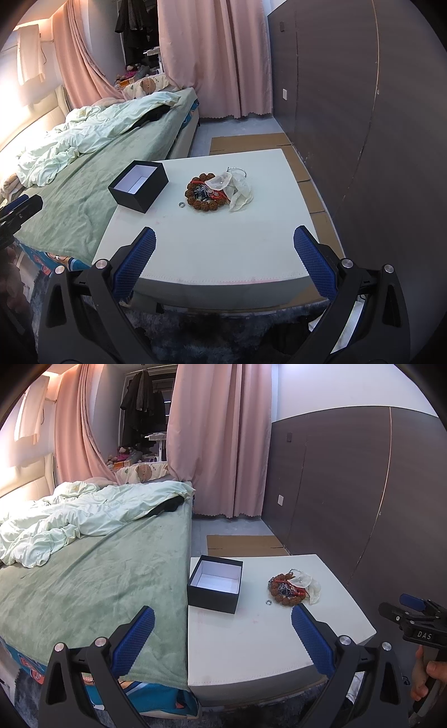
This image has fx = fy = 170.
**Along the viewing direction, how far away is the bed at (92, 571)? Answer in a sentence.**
I'd estimate 16.5 inches.

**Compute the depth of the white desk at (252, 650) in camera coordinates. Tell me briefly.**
11.3 inches, roughly.

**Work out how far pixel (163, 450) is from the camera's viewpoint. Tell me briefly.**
Looks like 61.7 inches.

